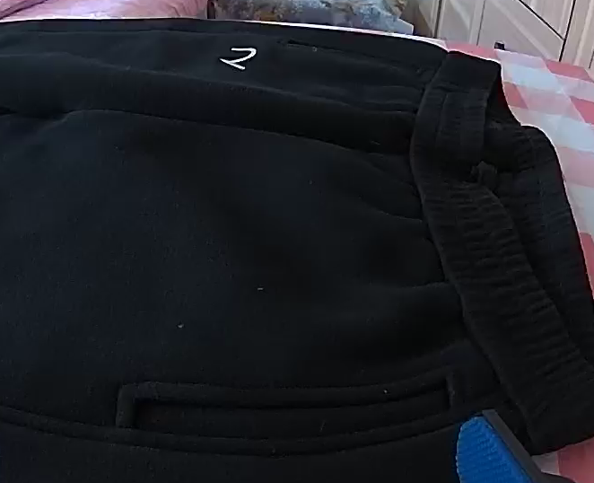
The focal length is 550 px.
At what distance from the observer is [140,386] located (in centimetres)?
19.8

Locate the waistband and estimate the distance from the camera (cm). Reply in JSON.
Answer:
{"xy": [504, 246], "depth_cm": 26.1}

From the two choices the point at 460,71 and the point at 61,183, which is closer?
the point at 61,183

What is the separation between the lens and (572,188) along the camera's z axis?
13.78 inches

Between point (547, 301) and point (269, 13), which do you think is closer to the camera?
point (547, 301)

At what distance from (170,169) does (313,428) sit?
17.0 centimetres

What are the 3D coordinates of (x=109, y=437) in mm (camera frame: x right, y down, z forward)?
(-66, 70, 182)

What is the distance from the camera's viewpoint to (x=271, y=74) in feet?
1.374

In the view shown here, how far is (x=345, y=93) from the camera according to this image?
39.5cm

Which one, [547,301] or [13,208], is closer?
[547,301]

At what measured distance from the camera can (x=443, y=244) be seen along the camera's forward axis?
0.260 meters

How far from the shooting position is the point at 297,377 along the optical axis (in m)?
0.206

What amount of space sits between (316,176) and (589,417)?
0.595 feet

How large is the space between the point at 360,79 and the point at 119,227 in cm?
23.2

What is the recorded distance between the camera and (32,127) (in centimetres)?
34.6

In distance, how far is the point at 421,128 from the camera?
0.337 meters

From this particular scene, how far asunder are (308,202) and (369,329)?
0.083 meters

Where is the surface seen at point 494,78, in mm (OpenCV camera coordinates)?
(168, -136, 431)
